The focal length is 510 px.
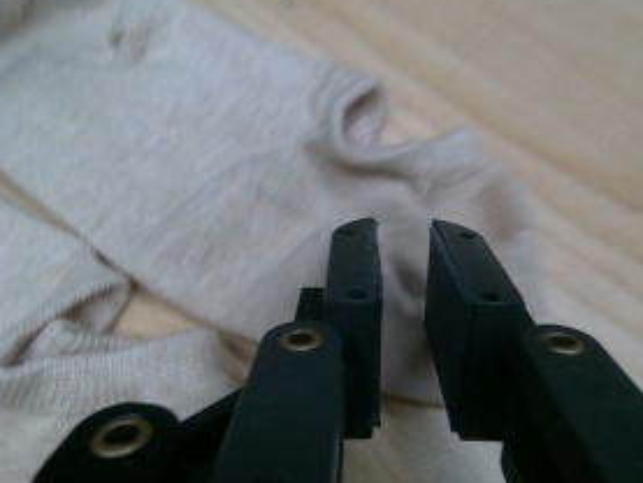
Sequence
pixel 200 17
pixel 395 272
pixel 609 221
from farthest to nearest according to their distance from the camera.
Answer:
1. pixel 200 17
2. pixel 609 221
3. pixel 395 272

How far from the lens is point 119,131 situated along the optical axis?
0.128m

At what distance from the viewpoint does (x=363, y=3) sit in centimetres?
17.0

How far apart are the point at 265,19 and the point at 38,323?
11.6cm

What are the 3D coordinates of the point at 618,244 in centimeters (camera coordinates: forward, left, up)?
(12.5, -7.7, -0.1)

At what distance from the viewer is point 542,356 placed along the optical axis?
6.4cm

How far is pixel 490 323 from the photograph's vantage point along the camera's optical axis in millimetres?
71

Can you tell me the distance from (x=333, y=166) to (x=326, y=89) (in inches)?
1.14

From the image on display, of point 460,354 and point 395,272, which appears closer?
point 460,354

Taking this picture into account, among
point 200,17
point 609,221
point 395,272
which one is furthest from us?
point 200,17

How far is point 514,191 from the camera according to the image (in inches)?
4.75

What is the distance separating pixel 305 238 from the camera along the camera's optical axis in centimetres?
10.8

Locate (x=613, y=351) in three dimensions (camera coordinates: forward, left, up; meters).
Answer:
(0.111, -0.068, -0.025)

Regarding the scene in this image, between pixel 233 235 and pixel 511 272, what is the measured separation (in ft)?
0.209

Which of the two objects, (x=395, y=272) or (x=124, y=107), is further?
(x=124, y=107)

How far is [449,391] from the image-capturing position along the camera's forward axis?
0.258 ft

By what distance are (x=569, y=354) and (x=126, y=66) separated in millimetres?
133

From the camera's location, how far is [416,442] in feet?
0.334

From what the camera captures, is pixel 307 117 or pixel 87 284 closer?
pixel 87 284

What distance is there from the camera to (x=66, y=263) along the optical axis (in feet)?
0.356

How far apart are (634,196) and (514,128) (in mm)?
38

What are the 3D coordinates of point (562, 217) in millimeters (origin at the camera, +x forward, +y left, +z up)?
(129, -64, 6)

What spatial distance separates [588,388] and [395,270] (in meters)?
0.052
